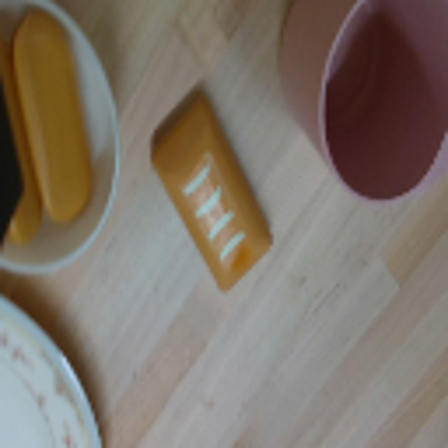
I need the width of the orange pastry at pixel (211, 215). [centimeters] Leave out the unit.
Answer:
4.6
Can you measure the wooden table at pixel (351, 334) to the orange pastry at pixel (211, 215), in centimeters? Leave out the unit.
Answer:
14.7
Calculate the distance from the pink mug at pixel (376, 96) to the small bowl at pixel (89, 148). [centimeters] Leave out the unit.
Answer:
20.3
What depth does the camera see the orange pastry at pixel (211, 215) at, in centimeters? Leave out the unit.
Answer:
29.3
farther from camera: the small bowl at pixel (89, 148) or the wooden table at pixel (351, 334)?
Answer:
wooden table
